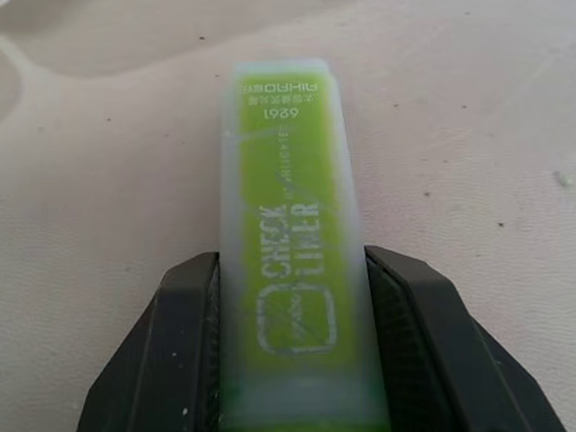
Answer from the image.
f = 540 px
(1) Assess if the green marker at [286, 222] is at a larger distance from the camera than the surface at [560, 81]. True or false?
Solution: false
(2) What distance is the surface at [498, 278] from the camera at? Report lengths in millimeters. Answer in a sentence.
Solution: From the viewpoint of this photo, the surface at [498, 278] is 112 millimeters away.
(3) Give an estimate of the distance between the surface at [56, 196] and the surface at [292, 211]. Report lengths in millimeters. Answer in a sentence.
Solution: The estimated distance from the surface at [292, 211] to the surface at [56, 196] is 58 millimeters.
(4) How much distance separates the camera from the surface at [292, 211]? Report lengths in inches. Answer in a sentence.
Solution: The distance between the lens and the surface at [292, 211] is 3.7 inches.
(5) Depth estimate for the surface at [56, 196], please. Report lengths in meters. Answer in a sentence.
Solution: The range from the camera to the surface at [56, 196] is 0.118 meters.
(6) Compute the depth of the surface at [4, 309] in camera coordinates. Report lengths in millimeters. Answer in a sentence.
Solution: The surface at [4, 309] sits 101 millimeters from the camera.
